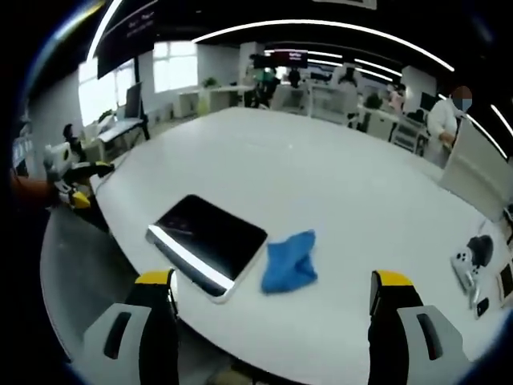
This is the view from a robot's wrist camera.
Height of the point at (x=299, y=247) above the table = 1.1 in.
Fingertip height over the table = 5.5 in.
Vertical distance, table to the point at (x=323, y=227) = 0.0 in.
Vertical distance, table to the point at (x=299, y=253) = 1.0 in.
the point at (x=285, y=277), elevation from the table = 0.9 in.
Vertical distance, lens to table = 10.4 in.
